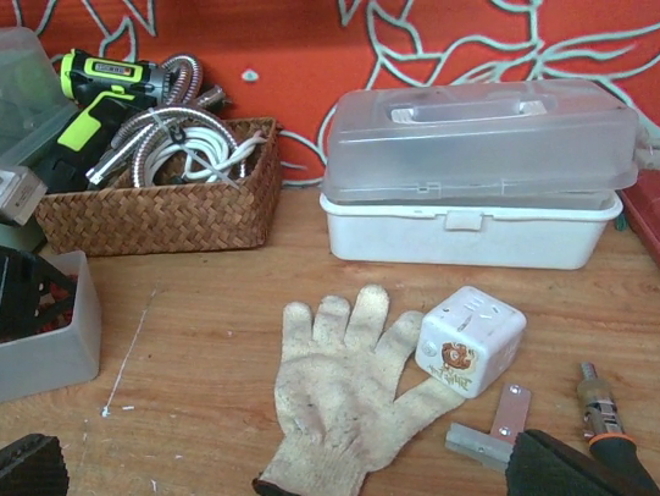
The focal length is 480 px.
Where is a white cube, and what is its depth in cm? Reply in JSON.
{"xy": [471, 335], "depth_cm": 33.5}
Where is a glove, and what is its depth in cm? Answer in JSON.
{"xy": [347, 424], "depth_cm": 34.8}
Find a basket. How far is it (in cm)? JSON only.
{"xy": [121, 219], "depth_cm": 51.0}
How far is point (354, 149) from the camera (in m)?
0.425
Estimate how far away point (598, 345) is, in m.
0.391
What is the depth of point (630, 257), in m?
0.465
